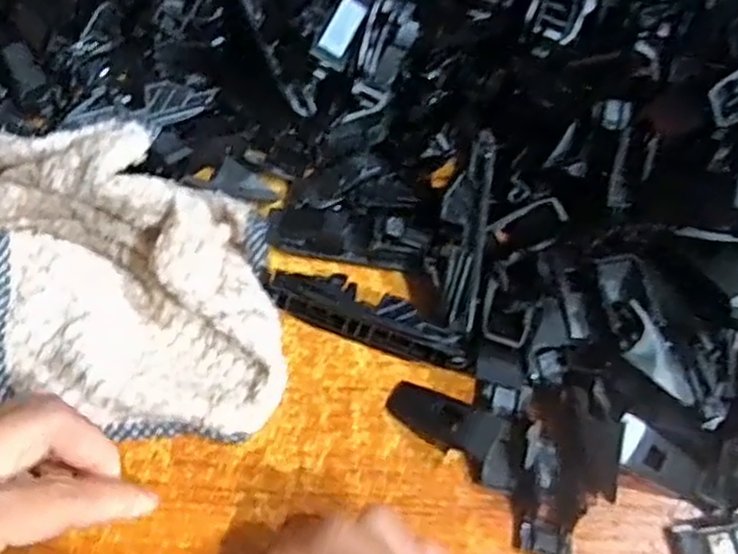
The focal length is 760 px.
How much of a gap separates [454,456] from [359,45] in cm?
16.2

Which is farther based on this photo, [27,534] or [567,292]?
[567,292]

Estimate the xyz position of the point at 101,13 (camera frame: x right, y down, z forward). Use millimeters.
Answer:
(-114, -113, 303)

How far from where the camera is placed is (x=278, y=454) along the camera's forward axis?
0.944 ft

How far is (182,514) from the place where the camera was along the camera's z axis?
27.3cm

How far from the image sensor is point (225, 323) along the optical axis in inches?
11.32

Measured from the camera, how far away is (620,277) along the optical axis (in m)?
0.310

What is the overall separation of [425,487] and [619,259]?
11.5 cm

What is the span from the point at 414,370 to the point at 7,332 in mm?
158

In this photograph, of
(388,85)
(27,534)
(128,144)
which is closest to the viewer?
(27,534)

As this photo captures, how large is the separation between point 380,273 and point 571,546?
122mm

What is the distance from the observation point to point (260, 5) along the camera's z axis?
29.1cm

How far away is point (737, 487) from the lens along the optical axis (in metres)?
0.305

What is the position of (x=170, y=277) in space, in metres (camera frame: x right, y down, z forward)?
(-0.074, 0.000, 0.271)

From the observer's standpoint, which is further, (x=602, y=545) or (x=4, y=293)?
(x=602, y=545)

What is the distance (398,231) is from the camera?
1.013 ft

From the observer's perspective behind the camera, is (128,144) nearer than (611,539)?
Yes

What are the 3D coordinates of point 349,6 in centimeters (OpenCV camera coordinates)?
(-0.8, -10.2, 28.1)

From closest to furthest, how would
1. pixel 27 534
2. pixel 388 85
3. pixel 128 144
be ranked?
pixel 27 534, pixel 128 144, pixel 388 85

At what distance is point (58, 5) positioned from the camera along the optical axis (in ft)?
0.984

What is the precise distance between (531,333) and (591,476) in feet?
0.178

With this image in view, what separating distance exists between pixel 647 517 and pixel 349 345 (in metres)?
0.125

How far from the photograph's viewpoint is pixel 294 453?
289 millimetres
